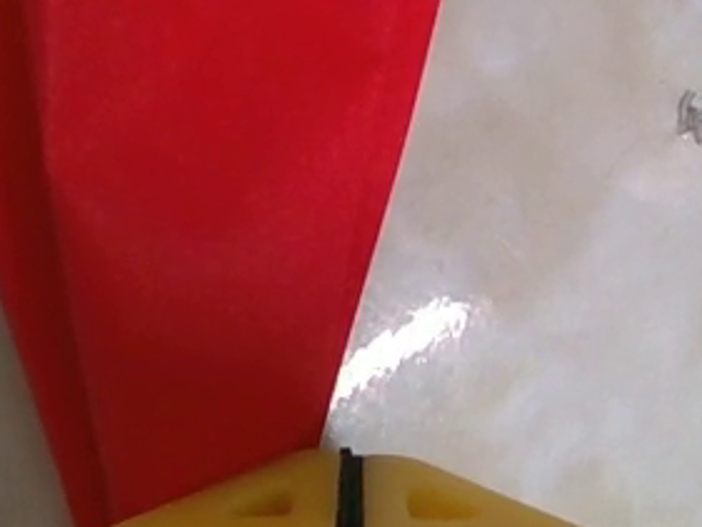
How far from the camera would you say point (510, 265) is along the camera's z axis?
0.105 metres

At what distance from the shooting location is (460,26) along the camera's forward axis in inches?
3.83

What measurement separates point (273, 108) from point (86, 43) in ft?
0.059

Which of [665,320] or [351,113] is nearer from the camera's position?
[351,113]

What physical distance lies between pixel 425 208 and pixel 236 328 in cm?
2.3

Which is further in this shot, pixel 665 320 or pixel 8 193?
pixel 665 320

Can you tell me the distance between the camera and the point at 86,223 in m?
0.082

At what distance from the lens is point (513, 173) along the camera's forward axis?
0.340 feet

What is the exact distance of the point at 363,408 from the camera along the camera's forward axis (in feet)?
0.326

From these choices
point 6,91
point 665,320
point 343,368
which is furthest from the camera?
point 665,320

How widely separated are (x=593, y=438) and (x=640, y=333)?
0.013 meters

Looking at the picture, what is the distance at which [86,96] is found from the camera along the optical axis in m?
0.079

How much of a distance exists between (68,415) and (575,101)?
0.061 meters

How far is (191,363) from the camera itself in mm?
89

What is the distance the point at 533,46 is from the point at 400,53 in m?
0.017

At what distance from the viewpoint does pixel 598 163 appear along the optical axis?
0.109 meters

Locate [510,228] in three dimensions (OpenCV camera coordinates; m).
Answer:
(0.017, -0.004, 0.105)

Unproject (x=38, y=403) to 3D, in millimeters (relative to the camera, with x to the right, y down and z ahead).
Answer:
(-26, 11, 83)

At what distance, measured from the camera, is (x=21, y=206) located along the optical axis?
79 millimetres

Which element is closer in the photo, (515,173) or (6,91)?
(6,91)

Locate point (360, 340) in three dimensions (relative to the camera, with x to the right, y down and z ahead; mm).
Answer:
(1, 7, 98)

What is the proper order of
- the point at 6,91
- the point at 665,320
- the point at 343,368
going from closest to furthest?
the point at 6,91, the point at 343,368, the point at 665,320
